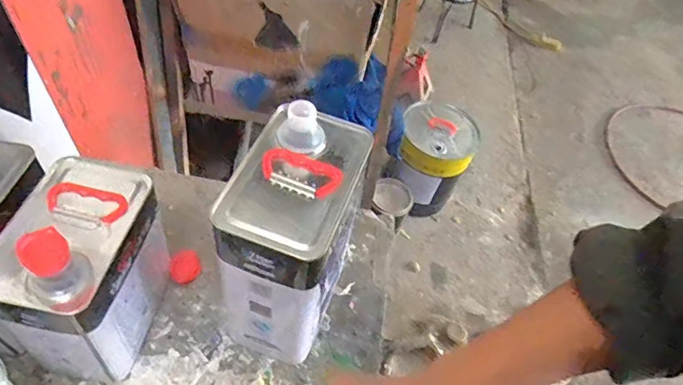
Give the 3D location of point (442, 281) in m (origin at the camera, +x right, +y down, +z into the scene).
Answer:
(0.339, 0.300, 1.625)

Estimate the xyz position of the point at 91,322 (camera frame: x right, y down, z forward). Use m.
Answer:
(-0.233, 0.121, 0.448)

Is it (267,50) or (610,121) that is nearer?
(267,50)

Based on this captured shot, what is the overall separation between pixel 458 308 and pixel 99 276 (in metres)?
1.322

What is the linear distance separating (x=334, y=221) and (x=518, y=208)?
1.605 metres

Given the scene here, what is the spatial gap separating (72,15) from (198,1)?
200 millimetres

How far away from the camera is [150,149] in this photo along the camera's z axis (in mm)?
1028

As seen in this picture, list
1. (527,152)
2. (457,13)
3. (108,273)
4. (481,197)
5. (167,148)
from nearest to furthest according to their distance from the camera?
1. (108,273)
2. (167,148)
3. (481,197)
4. (527,152)
5. (457,13)

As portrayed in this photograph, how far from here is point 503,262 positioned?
1725 millimetres

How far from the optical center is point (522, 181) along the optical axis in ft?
6.517

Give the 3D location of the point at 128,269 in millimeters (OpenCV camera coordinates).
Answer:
(-216, 78, 488)

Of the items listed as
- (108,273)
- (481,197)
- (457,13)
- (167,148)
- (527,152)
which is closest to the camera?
(108,273)

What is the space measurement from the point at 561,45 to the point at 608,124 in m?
0.671

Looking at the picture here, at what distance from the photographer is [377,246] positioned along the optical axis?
725 millimetres

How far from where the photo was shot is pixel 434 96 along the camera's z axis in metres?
2.158

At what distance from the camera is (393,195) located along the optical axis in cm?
168.2

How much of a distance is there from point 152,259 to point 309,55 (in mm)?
491

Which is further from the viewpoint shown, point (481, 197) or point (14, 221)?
point (481, 197)

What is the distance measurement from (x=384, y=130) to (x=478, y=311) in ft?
2.620

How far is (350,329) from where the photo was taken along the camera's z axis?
631 mm

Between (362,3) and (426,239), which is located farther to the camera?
(426,239)

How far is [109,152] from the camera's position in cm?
90.0

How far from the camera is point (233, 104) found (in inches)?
40.42
